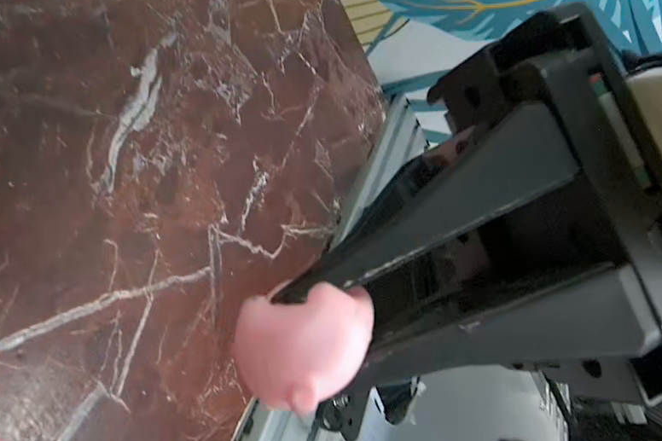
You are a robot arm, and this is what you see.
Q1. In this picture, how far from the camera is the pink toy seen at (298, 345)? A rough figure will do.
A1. Approximately 13 cm.

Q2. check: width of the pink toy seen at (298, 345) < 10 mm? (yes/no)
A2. No.

